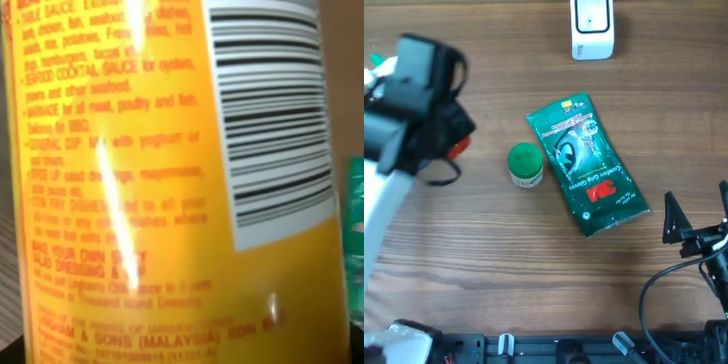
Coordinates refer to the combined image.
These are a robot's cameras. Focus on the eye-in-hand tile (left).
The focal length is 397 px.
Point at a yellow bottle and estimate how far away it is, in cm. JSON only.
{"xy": [159, 196], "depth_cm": 5.3}
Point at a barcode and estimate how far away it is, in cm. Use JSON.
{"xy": [263, 111], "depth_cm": 5.7}
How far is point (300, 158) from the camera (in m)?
0.061
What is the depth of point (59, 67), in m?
0.056
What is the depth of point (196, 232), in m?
0.054
